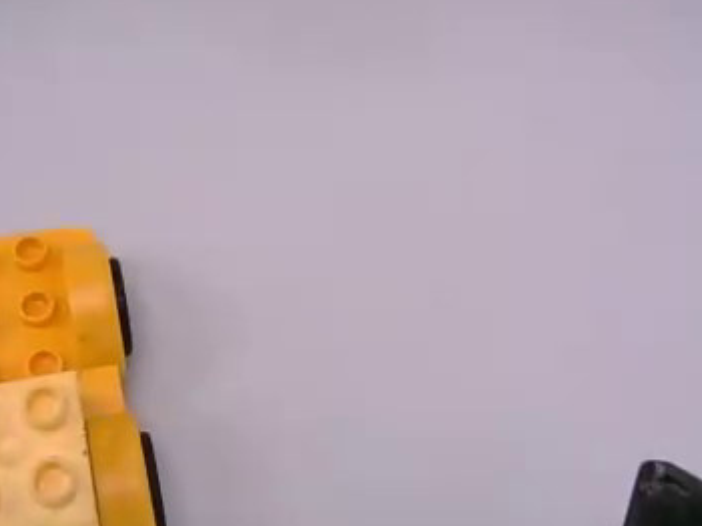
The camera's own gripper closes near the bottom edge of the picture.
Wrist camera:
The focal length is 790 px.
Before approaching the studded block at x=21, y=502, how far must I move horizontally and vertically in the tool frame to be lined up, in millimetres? In the tool frame, pointing the fingers straight at the studded block at x=21, y=502 calls for a shift of 45 mm left and 47 mm down.
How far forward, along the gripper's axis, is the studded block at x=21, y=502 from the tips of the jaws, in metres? The studded block at x=21, y=502 is 0.047 m ahead.
